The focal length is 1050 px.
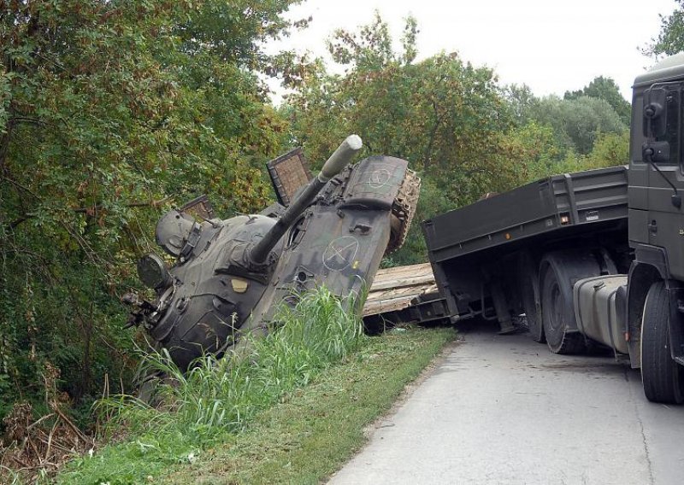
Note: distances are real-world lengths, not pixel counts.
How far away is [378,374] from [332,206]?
4.68 m

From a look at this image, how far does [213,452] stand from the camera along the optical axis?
775 centimetres

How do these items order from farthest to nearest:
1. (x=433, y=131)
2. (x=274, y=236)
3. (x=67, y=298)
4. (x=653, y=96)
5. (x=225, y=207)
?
1. (x=433, y=131)
2. (x=225, y=207)
3. (x=67, y=298)
4. (x=274, y=236)
5. (x=653, y=96)

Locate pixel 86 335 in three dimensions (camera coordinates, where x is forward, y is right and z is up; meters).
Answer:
(16.00, -3.88, -1.42)

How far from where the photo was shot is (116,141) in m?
14.2

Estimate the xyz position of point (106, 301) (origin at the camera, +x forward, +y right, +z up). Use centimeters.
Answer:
(1920, -429, -108)

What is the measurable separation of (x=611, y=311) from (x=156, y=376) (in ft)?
21.6

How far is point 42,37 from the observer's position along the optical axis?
1381 cm

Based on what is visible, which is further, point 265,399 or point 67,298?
point 67,298

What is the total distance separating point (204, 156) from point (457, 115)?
12.8 m

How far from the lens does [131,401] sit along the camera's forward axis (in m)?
11.0

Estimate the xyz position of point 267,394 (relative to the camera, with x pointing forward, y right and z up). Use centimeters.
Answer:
(966, -69, -140)

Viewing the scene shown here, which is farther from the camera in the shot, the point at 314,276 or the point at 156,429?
the point at 314,276

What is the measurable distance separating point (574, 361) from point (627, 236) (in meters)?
2.00

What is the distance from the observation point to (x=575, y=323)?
12.1 metres

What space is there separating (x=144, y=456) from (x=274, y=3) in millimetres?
18493

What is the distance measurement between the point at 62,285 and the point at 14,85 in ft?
13.9

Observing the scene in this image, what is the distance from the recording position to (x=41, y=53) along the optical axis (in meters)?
14.0

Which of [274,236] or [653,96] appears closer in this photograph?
[653,96]

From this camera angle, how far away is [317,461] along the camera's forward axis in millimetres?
7059

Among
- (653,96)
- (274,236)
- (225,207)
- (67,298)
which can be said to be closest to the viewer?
(653,96)

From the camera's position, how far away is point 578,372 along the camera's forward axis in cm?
1098

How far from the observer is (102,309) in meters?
19.1
